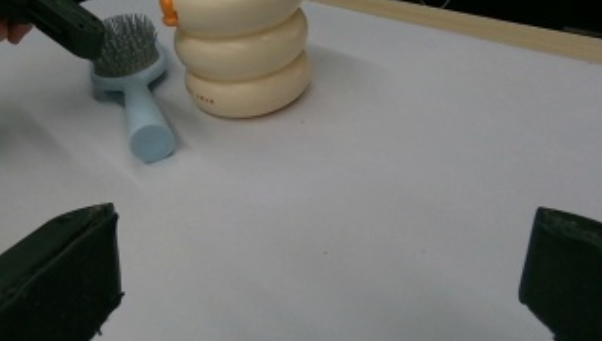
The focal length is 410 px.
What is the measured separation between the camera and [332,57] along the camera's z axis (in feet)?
1.27

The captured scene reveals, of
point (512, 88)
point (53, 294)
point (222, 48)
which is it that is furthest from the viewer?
point (512, 88)

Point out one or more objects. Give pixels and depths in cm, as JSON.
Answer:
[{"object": "brush", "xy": [135, 86], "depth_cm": 33.9}]

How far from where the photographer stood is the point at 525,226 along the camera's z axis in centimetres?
22.3

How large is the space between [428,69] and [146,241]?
0.26 m

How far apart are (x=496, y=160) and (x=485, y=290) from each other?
0.326 ft

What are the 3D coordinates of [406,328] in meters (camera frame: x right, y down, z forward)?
(0.047, 0.071, 0.185)

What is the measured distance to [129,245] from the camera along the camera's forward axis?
0.23 metres

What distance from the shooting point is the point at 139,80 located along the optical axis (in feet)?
1.15

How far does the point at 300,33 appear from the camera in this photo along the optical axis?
0.30 metres

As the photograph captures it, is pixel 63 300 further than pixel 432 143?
No

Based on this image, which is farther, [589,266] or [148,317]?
[148,317]

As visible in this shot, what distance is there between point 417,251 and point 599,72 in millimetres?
233

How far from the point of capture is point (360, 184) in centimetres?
25.7

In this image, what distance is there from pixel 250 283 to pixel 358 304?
5.5cm

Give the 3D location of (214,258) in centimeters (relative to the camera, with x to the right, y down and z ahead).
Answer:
(-4.7, 4.8, 22.2)

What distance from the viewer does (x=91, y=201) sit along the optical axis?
263 millimetres

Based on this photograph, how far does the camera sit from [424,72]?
35.1 centimetres
